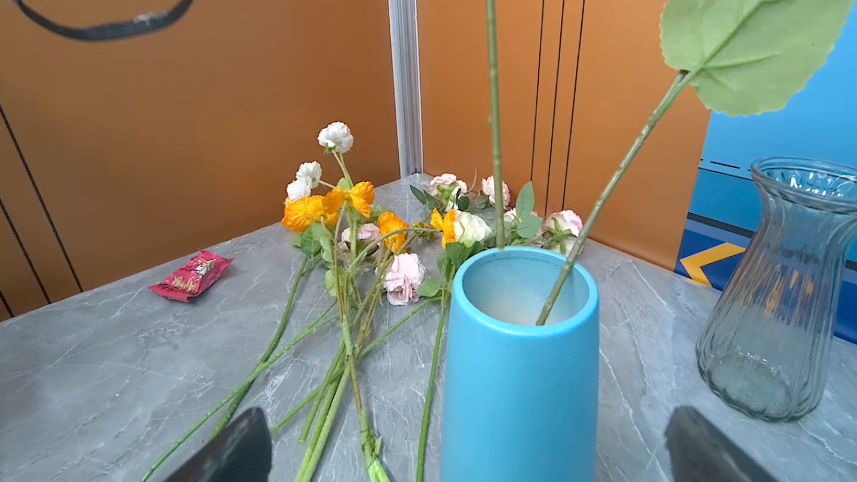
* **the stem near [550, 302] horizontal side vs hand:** right
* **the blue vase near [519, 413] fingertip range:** 0.096 m
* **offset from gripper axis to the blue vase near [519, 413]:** 0.025 m right, then 0.073 m down
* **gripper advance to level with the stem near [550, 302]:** 0.106 m
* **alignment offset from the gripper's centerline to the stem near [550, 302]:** 0.047 m right, then 0.056 m down
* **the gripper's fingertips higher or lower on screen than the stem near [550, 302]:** lower
